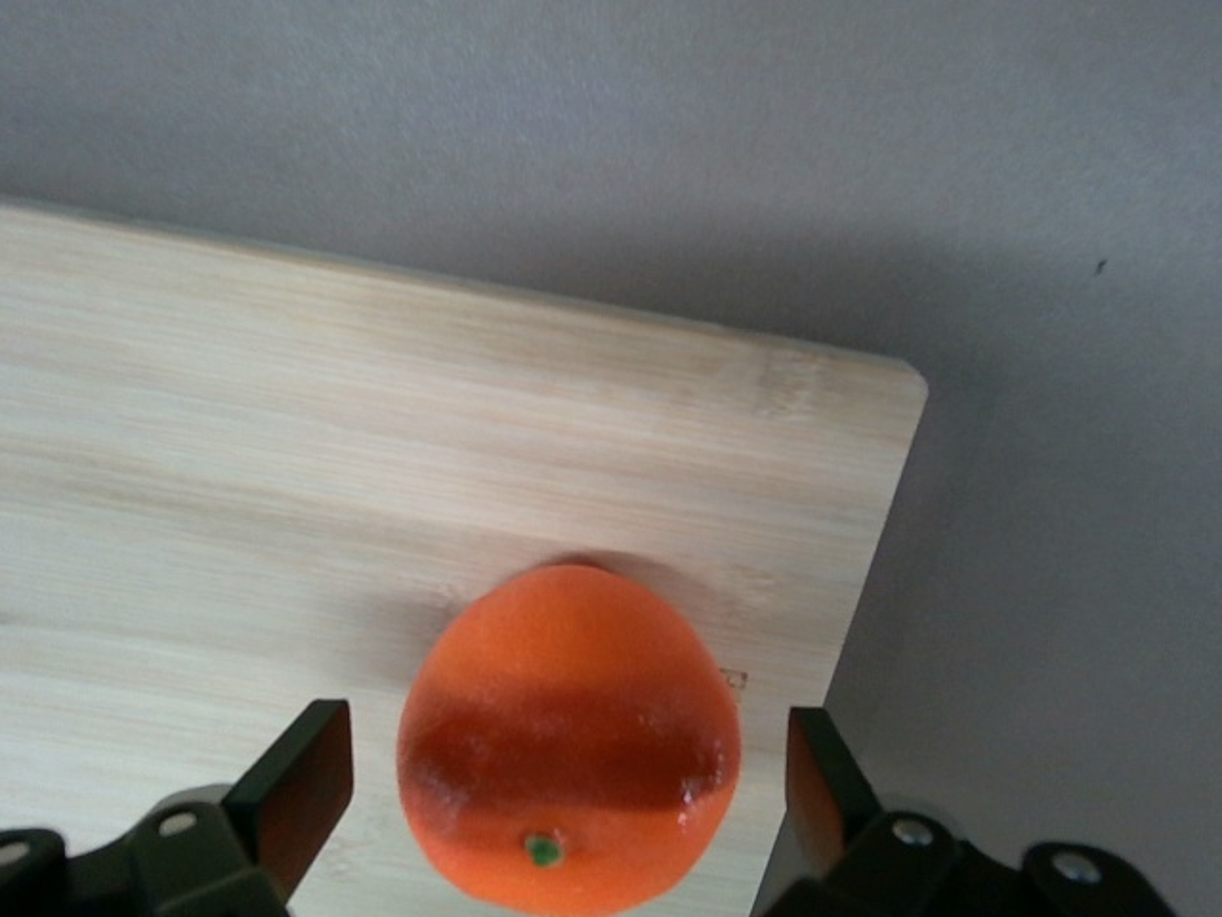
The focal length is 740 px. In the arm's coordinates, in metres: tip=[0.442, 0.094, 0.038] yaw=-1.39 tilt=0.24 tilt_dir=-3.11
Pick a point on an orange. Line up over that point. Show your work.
Orange: at (569, 746)
Spot straight below the gripper: (570, 746)
Gap right in the image ≈ 0.003 m
Gap up in the image ≈ 0.016 m
Image right, in the arm's axes = (cos(yaw), sin(yaw)) = (cos(-1.39), sin(-1.39)) = (0.180, -0.984)
Image up, in the arm's axes = (-sin(yaw), cos(yaw)) = (0.984, 0.180)
Move = gap right × image right + gap up × image up = 0.003 × (0.180, -0.984) + 0.016 × (0.984, 0.180) = (0.016, 0.000) m
Target = tip + move = (0.442, 0.094) + (0.016, 0.000) = (0.458, 0.094) m
Distance to move = √(0.016² + 0.000²) = 0.016 m
Lined up already (within 0.02 m)? 0.016 < 0.02, so yes
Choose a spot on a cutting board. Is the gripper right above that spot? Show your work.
Cutting board: at (277, 457)
Spot straight below the gripper: (570, 746)
Gap right in the image ≈ -0.071 m
Gap up in the image ≈ 0.058 m
Image right, in the arm's axes = (cos(yaw), sin(yaw)) = (cos(-1.39), sin(-1.39)) = (0.180, -0.984)
Image up, in the arm's axes = (-sin(yaw), cos(yaw)) = (0.984, 0.180)
Move = gap right × image right + gap up × image up = -0.071 × (0.180, -0.984) + 0.058 × (0.984, 0.180) = (0.044, 0.080) m
Target = tip + move = (0.442, 0.094) + (0.044, 0.080) = (0.486, 0.174) m
Distance to move = √(0.044² + 0.080²) = 0.091 m
Lined up (within 0.02 m)? 0.091 ≥ 0.02, so no
